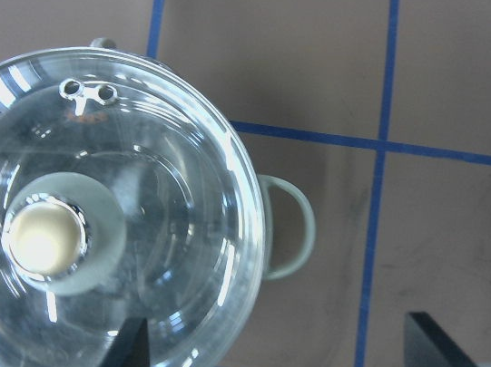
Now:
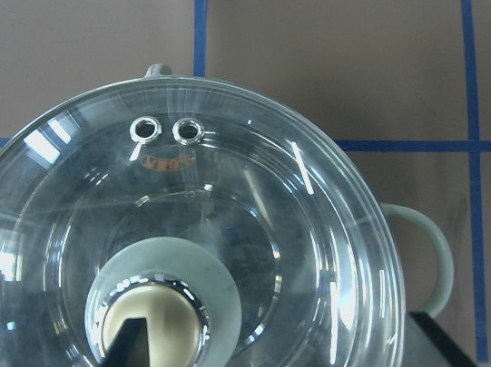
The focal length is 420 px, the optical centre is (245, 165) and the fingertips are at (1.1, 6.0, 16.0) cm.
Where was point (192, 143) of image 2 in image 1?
[108, 104]
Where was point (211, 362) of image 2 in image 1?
[93, 273]
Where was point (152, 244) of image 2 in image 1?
[63, 176]
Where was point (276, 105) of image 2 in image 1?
[181, 81]
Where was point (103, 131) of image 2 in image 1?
[46, 86]
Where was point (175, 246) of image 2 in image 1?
[81, 180]
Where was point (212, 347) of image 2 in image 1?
[96, 261]
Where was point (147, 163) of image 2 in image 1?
[69, 115]
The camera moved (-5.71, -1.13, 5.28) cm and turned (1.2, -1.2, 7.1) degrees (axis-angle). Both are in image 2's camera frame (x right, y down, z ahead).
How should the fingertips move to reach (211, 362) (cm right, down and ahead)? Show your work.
Match in image 1: (93, 273)
Lens distortion: small
Without the rotation = (93, 273) rotated by (-1.2, 1.2, -7.1) degrees = (117, 299)
Disparity in x = 117 - 211 = -94 px
Pixels from centre = 117 - 245 = -128 px
Depth = (focal length * move right - pixels from centre * move ahead) / disparity = (420 * (-5.71) - (-128) * 5.28) / (-94) = (-2398.2 - (-675.84)) / (-94) = -1722.36 / (-94) = 18.3 cm
Right of the camera = (x - centre x) * depth / focal length = (211 - 245) * 18.3 / 420 = -1.5 cm
Down from the camera = (y - centre y) * depth / focal length = (362 - 165) * 18.3 / 420 = 8.6 cm
Offset = (right, down, depth) - fingertips = (-1.5, 8.6, 18.3) - (1.1, 6.0, 16.0) = (-2.6, 2.6, 2.3) cm
Between the fingers? no
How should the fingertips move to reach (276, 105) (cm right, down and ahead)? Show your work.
Match in image 1: (181, 81)
Lens distortion: small
Without the rotation = (181, 81) rotated by (-1.2, 1.2, -7.1) degrees = (181, 98)
Disparity in x = 181 - 276 = -95 px
Pixels from centre = 181 - 245 = -64 px
Depth = (focal length * move right - pixels from centre * move ahead) / disparity = (420 * (-5.71) - (-64) * 5.28) / (-95) = (-2398.2 - (-337.92)) / (-95) = -2060.28 / (-95) = 21.7 cm
Right of the camera = (x - centre x) * depth / focal length = (276 - 245) * 21.7 / 420 = 1.6 cm
Down from the camera = (y - centre y) * depth / focal length = (105 - 165) * 21.7 / 420 = -3.1 cm
Offset = (right, down, depth) - fingertips = (1.6, -3.1, 21.7) - (1.1, 6.0, 16.0) = (0.5, -9.1, 5.7) cm
Between the fingers? no
